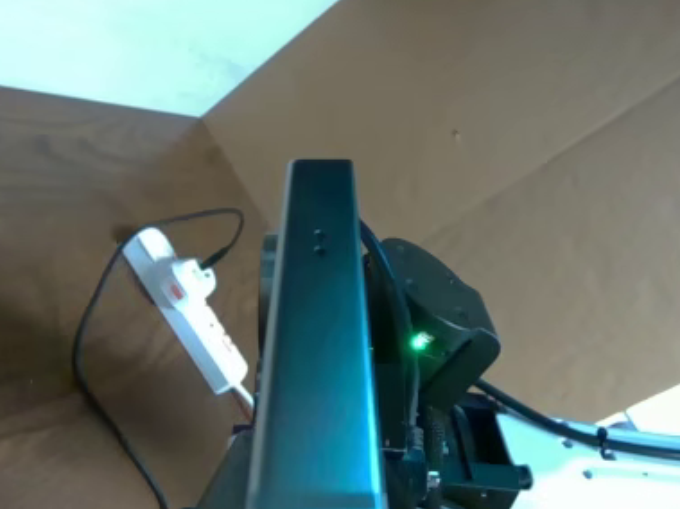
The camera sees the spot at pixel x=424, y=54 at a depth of 0.977 meters.
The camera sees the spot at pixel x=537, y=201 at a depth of 0.966 meters.
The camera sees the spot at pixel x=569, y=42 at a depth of 0.919 meters.
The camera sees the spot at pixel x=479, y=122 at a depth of 0.972 meters.
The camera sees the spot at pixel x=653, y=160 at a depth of 0.913 meters.
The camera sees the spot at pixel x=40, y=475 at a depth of 0.415 meters.
